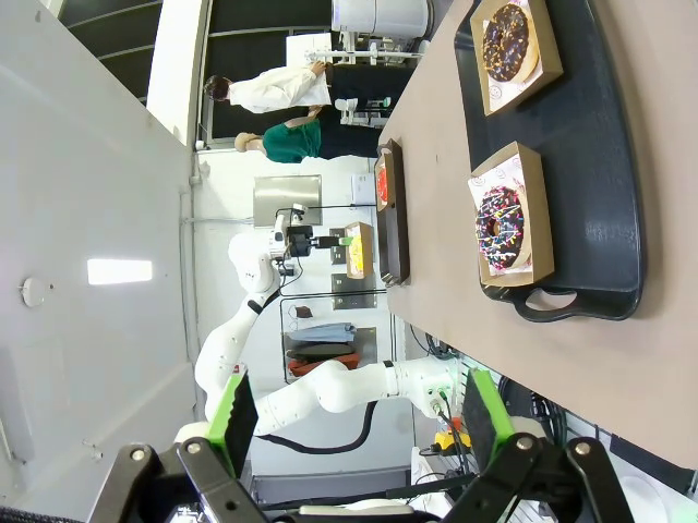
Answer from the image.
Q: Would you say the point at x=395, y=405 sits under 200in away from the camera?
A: yes
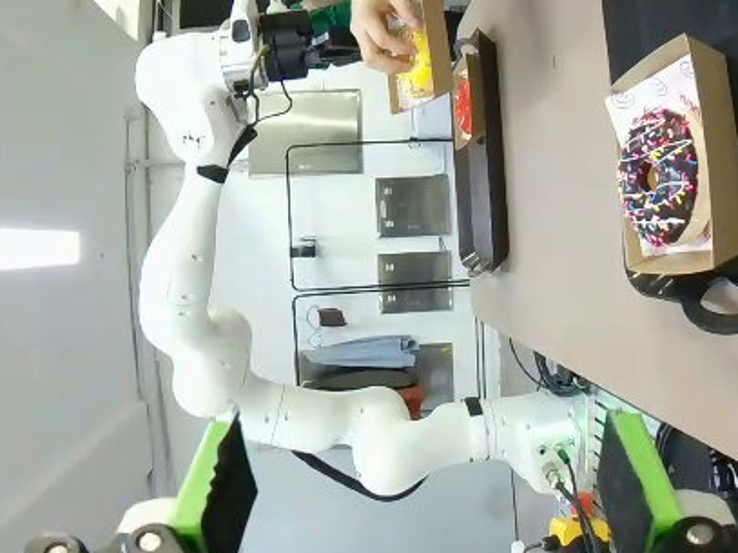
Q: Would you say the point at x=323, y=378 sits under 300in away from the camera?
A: yes
